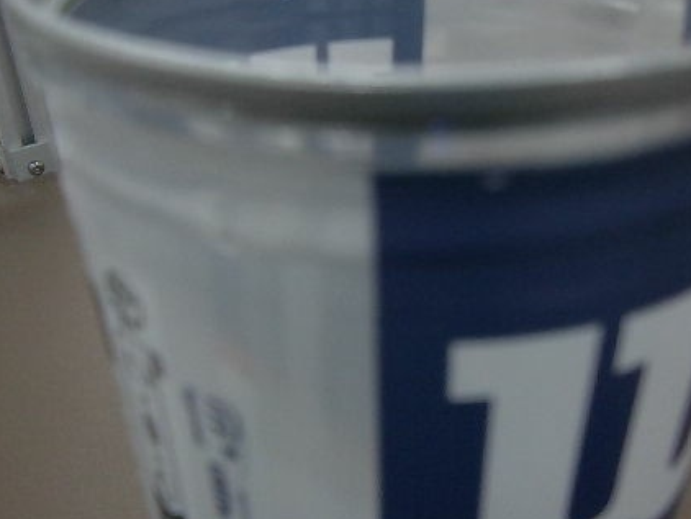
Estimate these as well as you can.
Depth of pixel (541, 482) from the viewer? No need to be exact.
13 cm
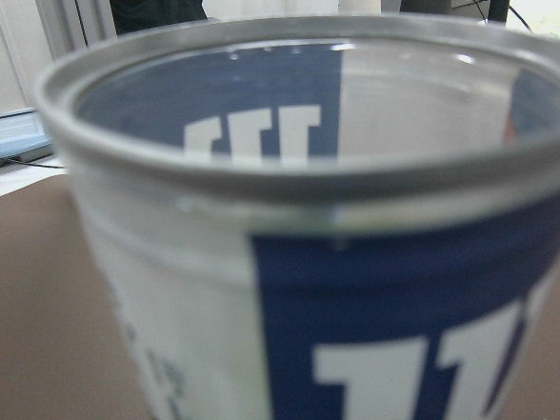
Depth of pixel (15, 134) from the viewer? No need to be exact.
84 cm
